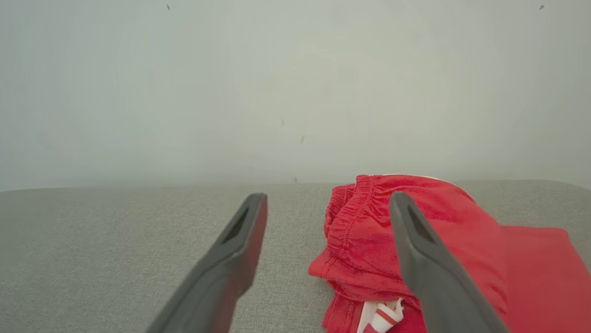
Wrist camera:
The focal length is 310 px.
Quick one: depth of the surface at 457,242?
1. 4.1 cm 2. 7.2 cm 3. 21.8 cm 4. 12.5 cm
3

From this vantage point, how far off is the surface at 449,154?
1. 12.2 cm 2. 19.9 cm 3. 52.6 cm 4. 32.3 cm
3

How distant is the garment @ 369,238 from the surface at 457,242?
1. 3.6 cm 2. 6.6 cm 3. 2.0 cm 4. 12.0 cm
2

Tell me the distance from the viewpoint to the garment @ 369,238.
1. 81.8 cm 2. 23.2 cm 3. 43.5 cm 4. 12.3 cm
2

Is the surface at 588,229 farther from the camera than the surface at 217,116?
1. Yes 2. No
2

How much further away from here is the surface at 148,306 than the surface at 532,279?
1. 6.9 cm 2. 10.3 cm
1

